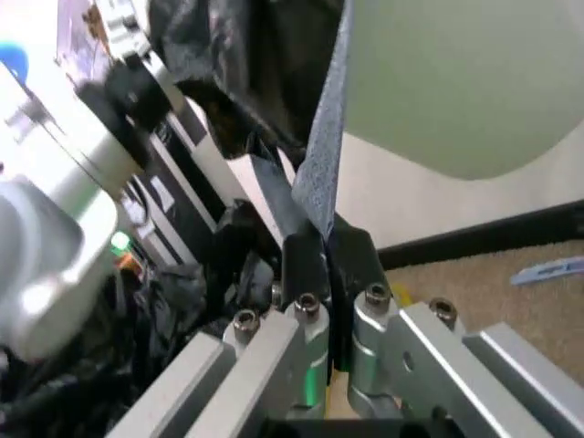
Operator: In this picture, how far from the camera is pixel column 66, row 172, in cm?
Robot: 22
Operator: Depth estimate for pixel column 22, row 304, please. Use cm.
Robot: 20
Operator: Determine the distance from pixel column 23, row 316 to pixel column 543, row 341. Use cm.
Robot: 59
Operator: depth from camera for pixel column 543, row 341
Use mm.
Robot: 416
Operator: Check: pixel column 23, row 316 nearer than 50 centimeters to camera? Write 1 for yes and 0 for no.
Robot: 1
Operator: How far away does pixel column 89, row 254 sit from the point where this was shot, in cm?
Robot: 22
